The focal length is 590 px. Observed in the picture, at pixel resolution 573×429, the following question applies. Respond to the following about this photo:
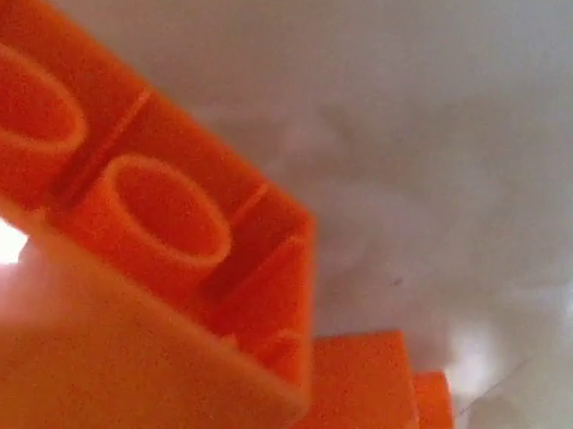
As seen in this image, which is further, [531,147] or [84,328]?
[531,147]

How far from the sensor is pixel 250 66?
65 mm

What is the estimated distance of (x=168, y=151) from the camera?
6.3cm

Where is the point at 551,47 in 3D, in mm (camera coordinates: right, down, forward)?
(28, -18, 61)

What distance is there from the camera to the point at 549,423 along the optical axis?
88 mm

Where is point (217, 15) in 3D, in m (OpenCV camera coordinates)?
(-0.007, -0.020, 0.063)

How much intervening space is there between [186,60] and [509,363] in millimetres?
60

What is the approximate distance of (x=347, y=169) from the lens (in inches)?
2.75

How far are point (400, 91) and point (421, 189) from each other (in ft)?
0.040

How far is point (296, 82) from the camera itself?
6.5 centimetres

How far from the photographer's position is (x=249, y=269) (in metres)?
0.066

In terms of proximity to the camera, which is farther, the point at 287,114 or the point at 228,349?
the point at 287,114

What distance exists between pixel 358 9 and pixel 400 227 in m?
0.026

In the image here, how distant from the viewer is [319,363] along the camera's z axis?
77 millimetres

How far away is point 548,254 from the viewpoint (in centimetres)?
7.3

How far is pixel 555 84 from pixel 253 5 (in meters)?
0.034
